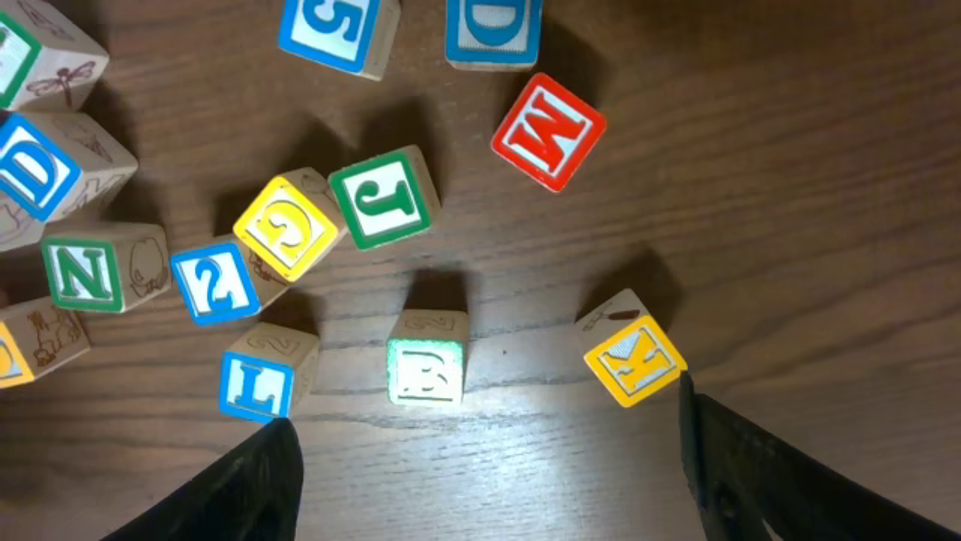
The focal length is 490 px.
> In 3D, how far are the fingertips from the green block @ (78, 260) (centimetres)? Reply in plain English.
Measured from the fingertips, the green block @ (78, 260) is 18.5cm away.
> If the end effector should aim straight at the green-faced block @ (385, 193), what in-plane move is needed (centimetres)? Reply in plain English.
For a straight-on approach to the green-faced block @ (385, 193), shift the end effector 3.3cm left and 2.3cm up.
> Please give the horizontal and the vertical move that line up the jaws with the yellow cube @ (292, 226). Answer in centimetres. Reply in plain English.
The in-plane displacement between the gripper axis and the yellow cube @ (292, 226) amounts to 6.9cm left and 1.1cm up.
> Suppose you drive the end effector forward by 5cm. Would you still come up short of the yellow cube @ (292, 226)? True or false?
true
> How far ahead of the fingertips is the green-faced block @ (385, 193), measured along the gripper's pointing direction (centimetres)? Reply in plain English.
The along-axis distance from the fingertips to the green-faced block @ (385, 193) works out to 9.8cm.
